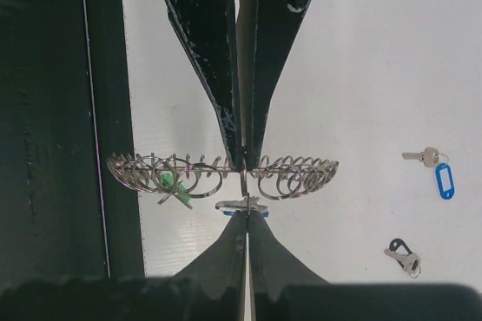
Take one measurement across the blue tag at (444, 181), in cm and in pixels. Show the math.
Actual size ≈ 4.7 cm
Endpoints: (441, 164), (448, 198)
Size in pixels = √((448 - 441)² + (198 - 164)²) = 35 px
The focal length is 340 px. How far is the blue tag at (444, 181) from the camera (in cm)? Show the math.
Depth = focal length × actual size / size in pixels = 340 × 4.7 / 35 = 45.7 cm
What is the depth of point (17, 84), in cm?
31.8
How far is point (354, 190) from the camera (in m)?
0.407
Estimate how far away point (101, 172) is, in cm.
34.0
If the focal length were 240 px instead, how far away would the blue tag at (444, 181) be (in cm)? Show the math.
Depth = focal length × actual size / size in pixels = 240 × 4.7 / 35 = 32.2 cm
